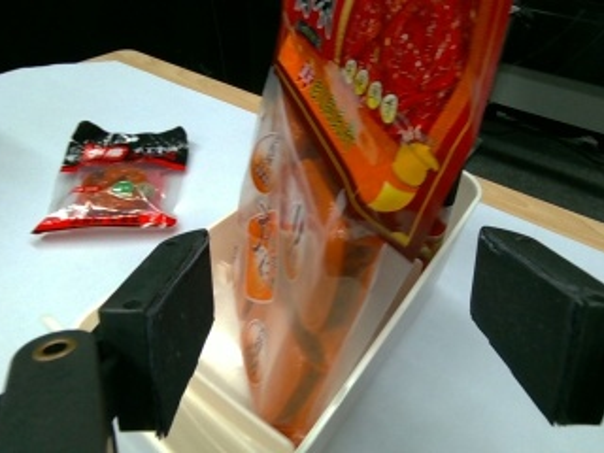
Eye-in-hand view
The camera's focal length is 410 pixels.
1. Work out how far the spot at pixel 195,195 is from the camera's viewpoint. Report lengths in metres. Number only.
0.389
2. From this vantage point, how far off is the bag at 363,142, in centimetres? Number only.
13.5
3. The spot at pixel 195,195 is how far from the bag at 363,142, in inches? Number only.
11.1
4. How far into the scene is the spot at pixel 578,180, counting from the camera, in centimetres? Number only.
161.1
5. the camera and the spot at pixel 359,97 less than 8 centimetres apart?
no
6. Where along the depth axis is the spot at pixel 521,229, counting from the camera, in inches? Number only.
14.6
